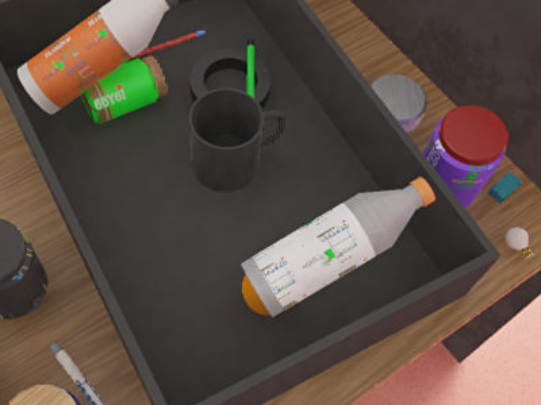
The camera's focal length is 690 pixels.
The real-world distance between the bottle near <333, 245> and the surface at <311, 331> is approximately 0.152 metres.
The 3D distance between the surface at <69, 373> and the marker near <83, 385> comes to 0.022 metres.
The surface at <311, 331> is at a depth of 0.824 metres.
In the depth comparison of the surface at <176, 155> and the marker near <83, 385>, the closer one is the marker near <83, 385>.
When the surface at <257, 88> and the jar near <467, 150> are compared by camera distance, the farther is the surface at <257, 88>.
